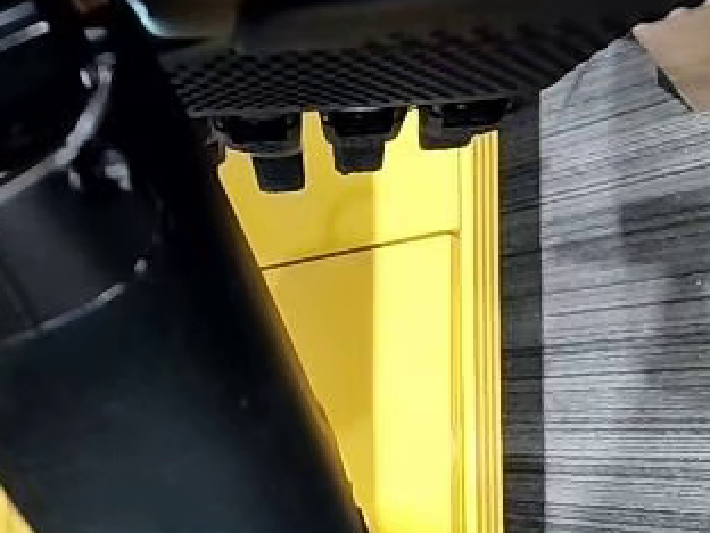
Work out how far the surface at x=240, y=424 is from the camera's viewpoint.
It's 7.0 cm away.

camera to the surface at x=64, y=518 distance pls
It's roughly 6.8 cm from the lens.

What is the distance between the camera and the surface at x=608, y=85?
Roughly 69.6 cm from the viewpoint.

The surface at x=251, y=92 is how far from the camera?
The camera is 8.0 cm from the surface at x=251, y=92.

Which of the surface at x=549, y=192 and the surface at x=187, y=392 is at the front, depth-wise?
The surface at x=187, y=392, I think.

